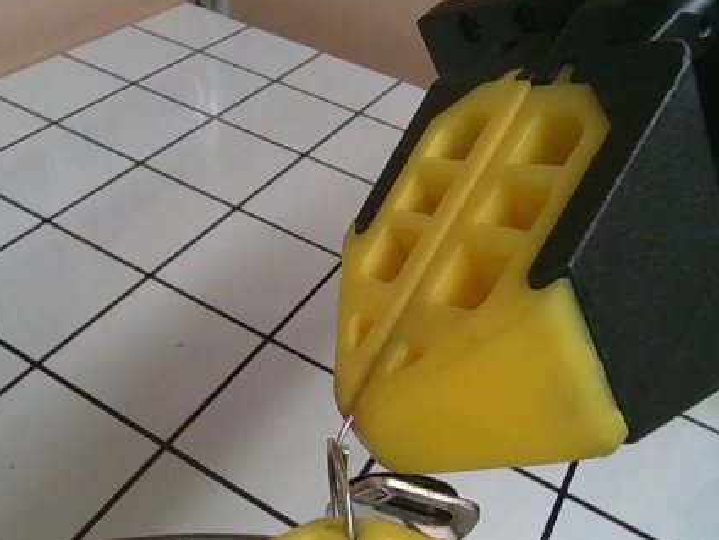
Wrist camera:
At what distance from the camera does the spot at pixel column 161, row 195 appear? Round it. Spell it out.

fifty-three centimetres

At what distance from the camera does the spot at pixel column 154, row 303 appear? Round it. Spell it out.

forty-four centimetres

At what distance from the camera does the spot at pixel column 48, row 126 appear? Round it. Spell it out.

fifty-nine centimetres

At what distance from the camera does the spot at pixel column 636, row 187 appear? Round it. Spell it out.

nine centimetres

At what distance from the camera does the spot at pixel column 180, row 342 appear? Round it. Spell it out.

forty-two centimetres

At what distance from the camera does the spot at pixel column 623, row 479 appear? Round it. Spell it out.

thirty-eight centimetres

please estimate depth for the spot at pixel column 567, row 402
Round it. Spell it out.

ten centimetres

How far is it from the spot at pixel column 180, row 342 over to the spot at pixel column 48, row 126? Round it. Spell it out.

twenty-nine centimetres

